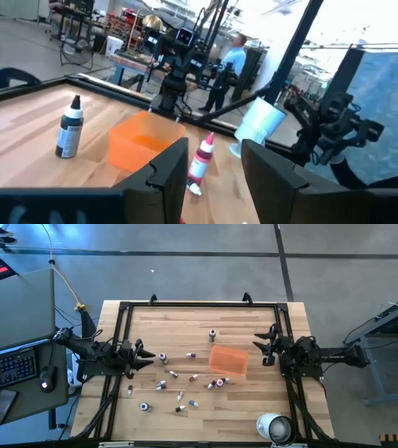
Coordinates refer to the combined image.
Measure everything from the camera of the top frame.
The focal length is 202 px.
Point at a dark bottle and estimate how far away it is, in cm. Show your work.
Location: (70, 127)
Opposite edges: (64, 158), (78, 94)
Size in pixels = √((78 − 64)² + (158 − 94)²) = 66 px
Actual size ≈ 12.1 cm
Distance from the camera = focal length × actual size / size in pixels = 202 × 12.1 / 66 = 37.0 cm
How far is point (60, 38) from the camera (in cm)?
453.8
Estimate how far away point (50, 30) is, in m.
4.648
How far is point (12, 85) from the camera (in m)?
0.534
